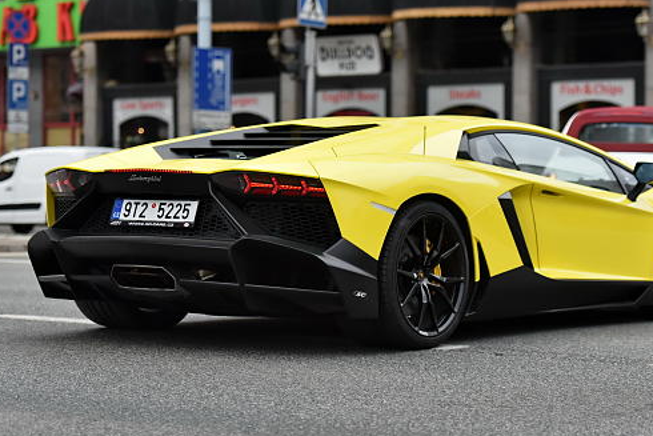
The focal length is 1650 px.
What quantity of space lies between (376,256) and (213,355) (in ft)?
3.05

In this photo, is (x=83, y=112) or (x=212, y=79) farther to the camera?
(x=83, y=112)

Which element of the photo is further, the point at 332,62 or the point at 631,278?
the point at 332,62

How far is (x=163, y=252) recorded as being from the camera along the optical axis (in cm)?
792

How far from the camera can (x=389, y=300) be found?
782 cm

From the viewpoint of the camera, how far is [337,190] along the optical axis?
303 inches

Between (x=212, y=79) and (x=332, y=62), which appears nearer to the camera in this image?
(x=212, y=79)

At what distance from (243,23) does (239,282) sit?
26.5 metres

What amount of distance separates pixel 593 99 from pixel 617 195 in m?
21.3

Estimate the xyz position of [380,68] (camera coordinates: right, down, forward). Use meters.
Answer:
(1.10, -3.03, 33.50)

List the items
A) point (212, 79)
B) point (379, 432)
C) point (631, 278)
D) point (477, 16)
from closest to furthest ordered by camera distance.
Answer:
1. point (379, 432)
2. point (631, 278)
3. point (212, 79)
4. point (477, 16)

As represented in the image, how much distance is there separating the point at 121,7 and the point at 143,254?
94.1ft

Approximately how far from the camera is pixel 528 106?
31222 mm

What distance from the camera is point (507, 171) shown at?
8837 mm

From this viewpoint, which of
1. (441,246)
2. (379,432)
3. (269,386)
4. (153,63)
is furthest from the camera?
(153,63)

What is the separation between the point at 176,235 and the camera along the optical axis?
796 cm

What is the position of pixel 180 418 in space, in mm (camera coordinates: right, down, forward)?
(-526, 721, 5939)

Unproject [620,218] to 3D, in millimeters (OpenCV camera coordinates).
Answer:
(1726, 0, 9655)

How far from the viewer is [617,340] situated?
8.87 meters

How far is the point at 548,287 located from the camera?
9.01 metres

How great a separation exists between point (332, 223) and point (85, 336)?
1.86m

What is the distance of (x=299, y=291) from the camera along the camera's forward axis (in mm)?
7721

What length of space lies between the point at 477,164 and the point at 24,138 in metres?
34.7
